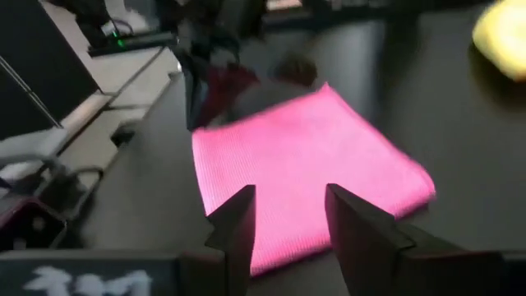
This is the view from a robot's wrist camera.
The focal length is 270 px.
| the cloth seen at (306, 145) lateral offset from the gripper axis | Right by 3 cm |
| the cloth seen at (306, 145) forward distance from tips along the gripper's pointing direction | 13 cm |
